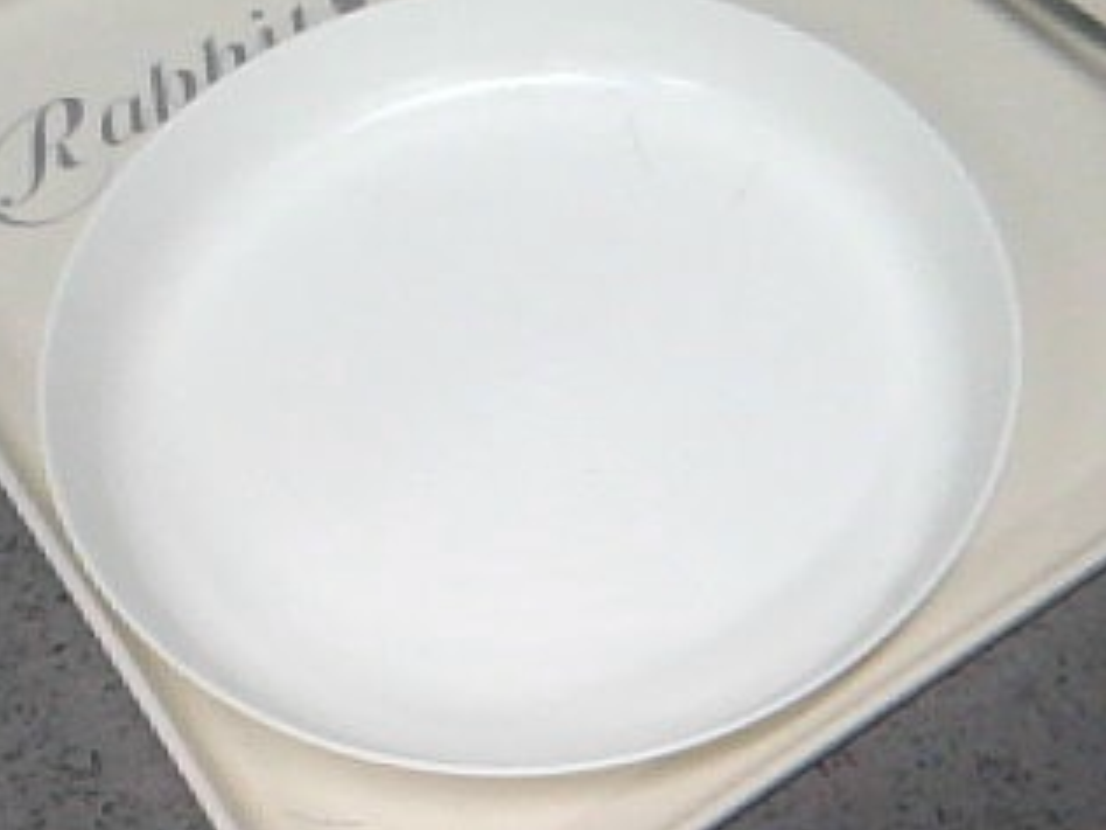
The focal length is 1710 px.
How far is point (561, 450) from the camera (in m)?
0.33
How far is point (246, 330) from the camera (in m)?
0.35
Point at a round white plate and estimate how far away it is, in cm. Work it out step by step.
Pixel: (530, 362)
Edges: (47, 376), (1016, 376)
Apparent span = 1016 - 47 = 969 px
Physical span: about 18.0 cm
Distance = focal length * physical span / apparent span = 1710 * 18.0 / 969 = 31.8 cm
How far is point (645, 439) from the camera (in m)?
0.33
